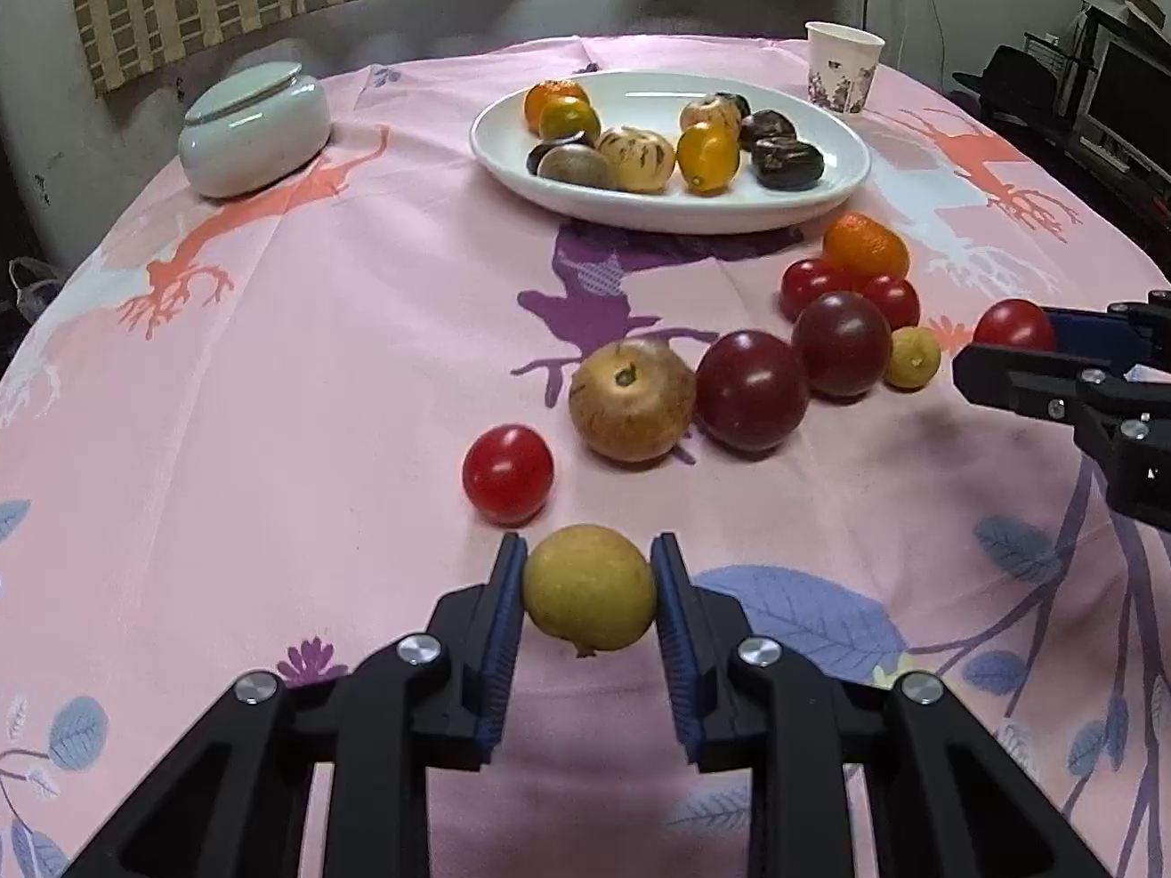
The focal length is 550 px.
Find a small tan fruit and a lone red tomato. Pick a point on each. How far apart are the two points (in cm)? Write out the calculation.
Small tan fruit: at (588, 600), depth ≈ 10.0 cm
Lone red tomato: at (509, 473), depth ≈ 15.7 cm
Offset across the image ≈ 2.9 cm
Depth offset = 15.7 - 10.0 = 5.7 cm
Distance = √(offset across the image² + depth offset²) = √(2.9² + 5.7²) = 6.4 cm
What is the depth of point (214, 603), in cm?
14.6
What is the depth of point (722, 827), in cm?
10.4
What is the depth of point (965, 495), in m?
0.166
